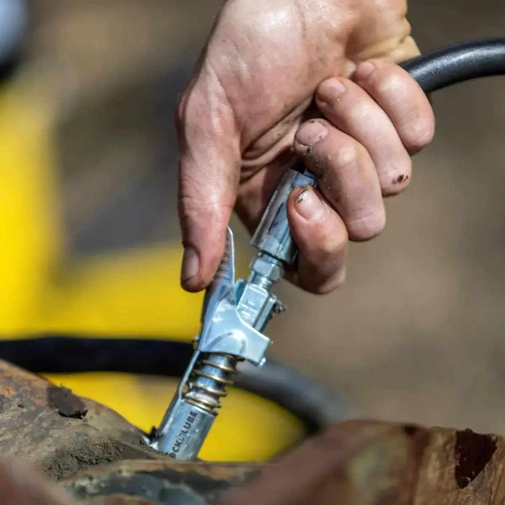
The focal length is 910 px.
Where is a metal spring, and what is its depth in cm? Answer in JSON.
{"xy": [210, 381], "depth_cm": 38.6}
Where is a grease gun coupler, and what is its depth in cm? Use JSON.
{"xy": [231, 326], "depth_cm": 39.6}
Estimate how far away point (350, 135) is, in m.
0.47
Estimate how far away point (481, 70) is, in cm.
43.8
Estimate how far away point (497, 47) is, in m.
0.43
